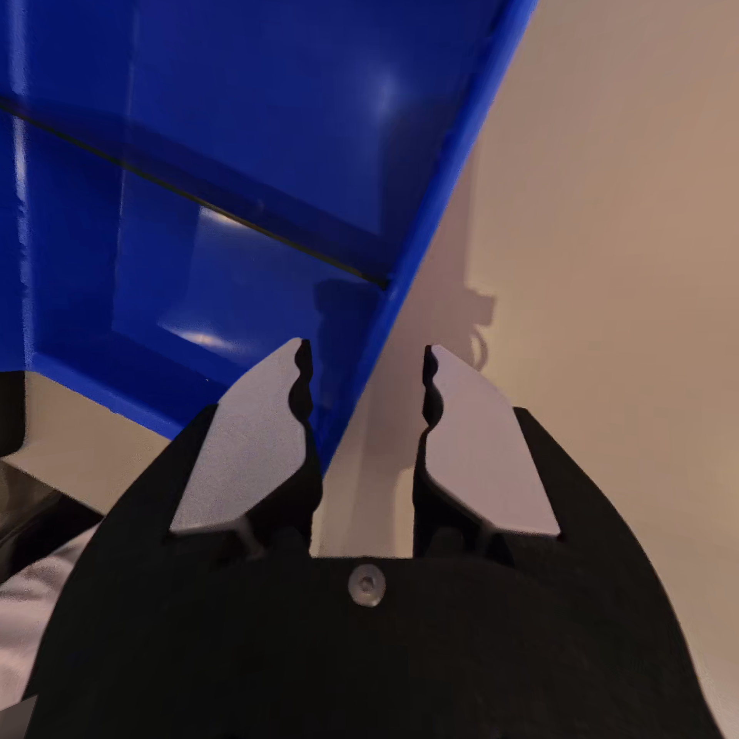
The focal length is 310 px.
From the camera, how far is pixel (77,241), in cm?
19.1
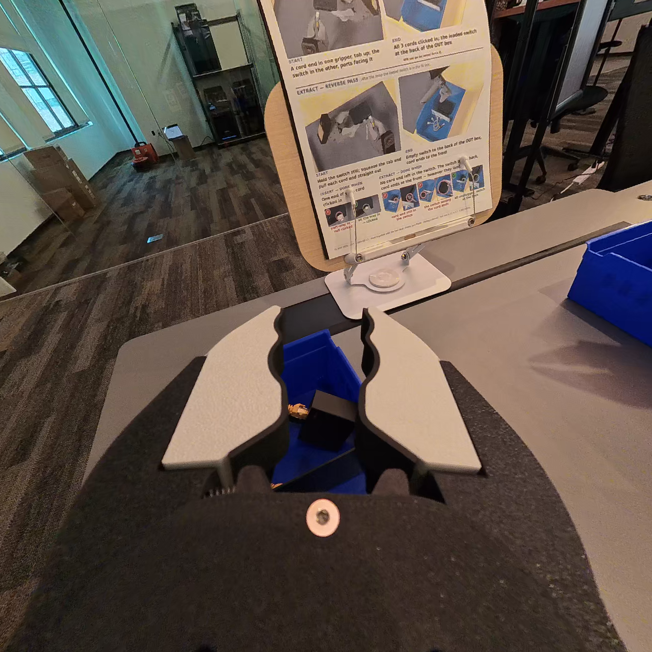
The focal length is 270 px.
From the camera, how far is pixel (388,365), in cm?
9.1
